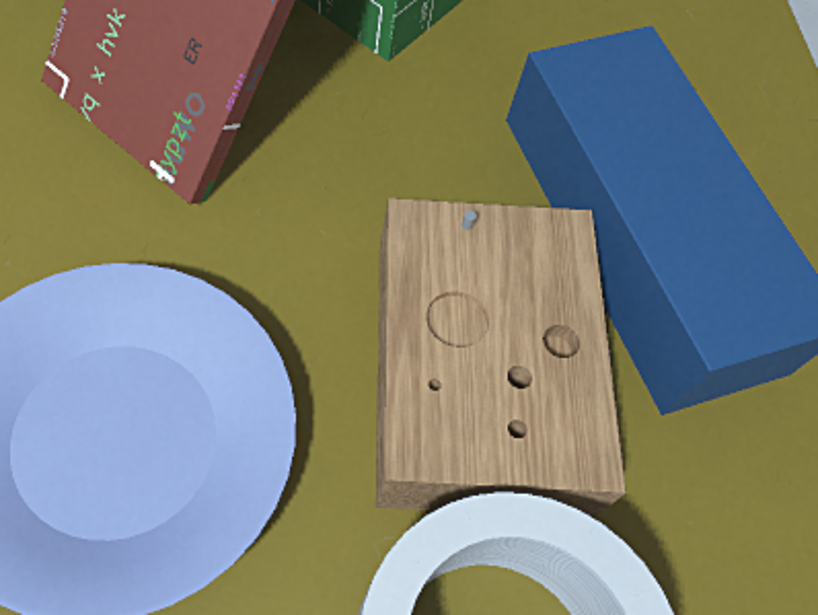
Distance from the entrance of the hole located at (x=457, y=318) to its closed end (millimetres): 4
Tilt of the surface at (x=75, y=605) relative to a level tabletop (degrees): 24
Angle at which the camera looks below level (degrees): 61
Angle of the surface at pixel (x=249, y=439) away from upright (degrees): 64
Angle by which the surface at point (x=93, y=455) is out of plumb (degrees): 90
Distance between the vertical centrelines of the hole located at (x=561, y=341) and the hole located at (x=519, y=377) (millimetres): 24
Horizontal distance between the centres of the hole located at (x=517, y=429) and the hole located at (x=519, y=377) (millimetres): 21
